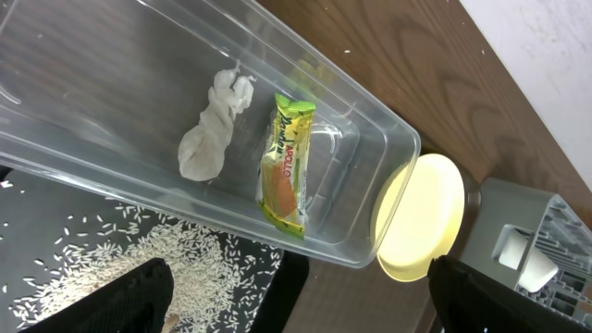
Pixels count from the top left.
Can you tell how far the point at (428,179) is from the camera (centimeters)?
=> 43.8
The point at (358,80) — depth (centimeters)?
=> 35.2
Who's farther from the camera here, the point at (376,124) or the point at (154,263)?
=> point at (376,124)
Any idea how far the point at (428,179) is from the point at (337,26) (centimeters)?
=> 25.3
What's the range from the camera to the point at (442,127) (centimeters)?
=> 44.4
